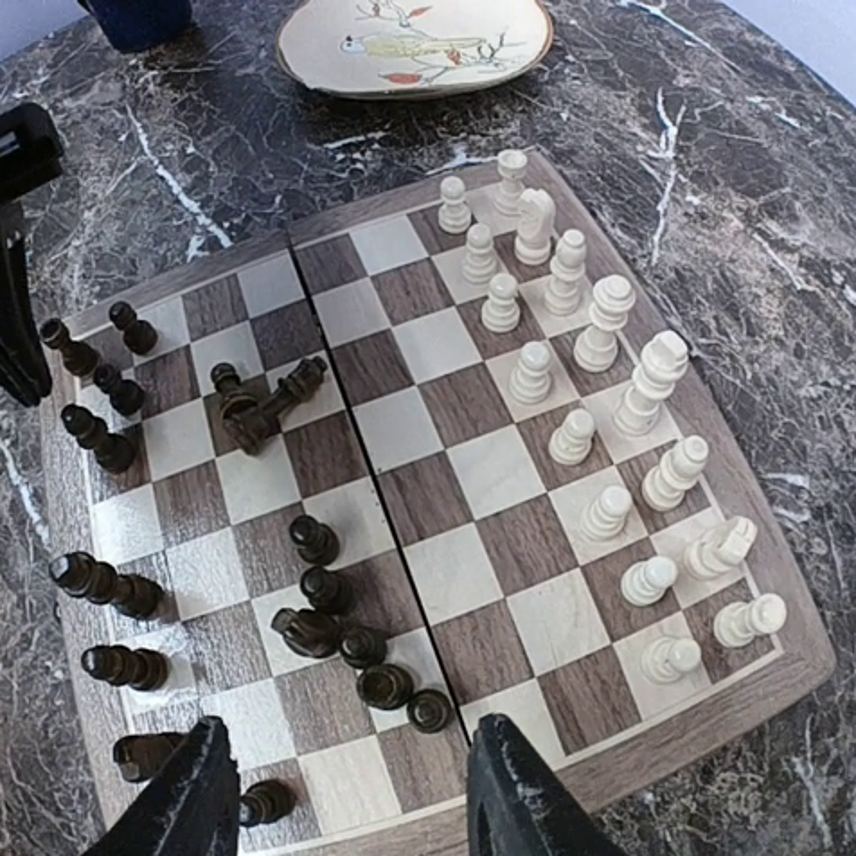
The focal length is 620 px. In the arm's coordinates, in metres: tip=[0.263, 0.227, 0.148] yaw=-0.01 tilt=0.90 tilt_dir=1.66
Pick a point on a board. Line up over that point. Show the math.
Board: at (412, 454)
Where the gripper would land: (398, 726)
Offset right in the image ≈ 0.008 m
Offset up in the image ≈ 0.102 m
Image right, in the arm's axes = (cos(yaw), sin(yaw)) = (cos(-0.01), sin(-0.01)) = (1.000, -0.010)
Image up, in the arm's axes = (-sin(yaw), cos(yaw)) = (0.010, 1.000)
Move = offset right × image right + offset up × image up = 0.008 × (1.000, -0.010) + 0.102 × (0.010, 1.000) = (0.009, 0.102) m
Target = tip + move = (0.263, 0.227) + (0.009, 0.102) = (0.272, 0.329) m
Length of the move = √(0.009² + 0.102²) = 0.102 m
Lined up to begin with (within 0.02 m)? 0.102 ≥ 0.02, so no
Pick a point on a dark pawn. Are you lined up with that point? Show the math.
Dark pawn: at (112, 450)
Where the gripper would land: (398, 726)
Offset right in the image ≈ -0.114 m
Offset up in the image ≈ 0.106 m
Image right, in the arm's axes = (cos(yaw), sin(yaw)) = (cos(-0.01), sin(-0.01)) = (1.000, -0.010)
Image up, in the arm's axes = (-sin(yaw), cos(yaw)) = (0.010, 1.000)
Move = offset right × image right + offset up × image up = -0.114 × (1.000, -0.010) + 0.106 × (0.010, 1.000) = (-0.113, 0.107) m
Target = tip + move = (0.263, 0.227) + (-0.113, 0.107) = (0.150, 0.334) m
Length of the move = √((-0.113)² + 0.107²) = 0.156 m
Lined up (within 0.02 m)? 0.156 ≥ 0.02, so no
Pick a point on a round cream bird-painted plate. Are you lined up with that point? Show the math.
Round cream bird-painted plate: at (356, 49)
Where the gripper would land: (398, 726)
Offset right in the image ≈ -0.010 m
Offset up in the image ≈ 0.425 m
Image right, in the arm's axes = (cos(yaw), sin(yaw)) = (cos(-0.01), sin(-0.01)) = (1.000, -0.010)
Image up, in the arm's axes = (-sin(yaw), cos(yaw)) = (0.010, 1.000)
Move = offset right × image right + offset up × image up = -0.010 × (1.000, -0.010) + 0.425 × (0.010, 1.000) = (-0.006, 0.425) m
Target = tip + move = (0.263, 0.227) + (-0.006, 0.425) = (0.257, 0.652) m
Length of the move = √((-0.006)² + 0.425²) = 0.425 m
Lined up (within 0.02 m)? 0.425 ≥ 0.02, so no
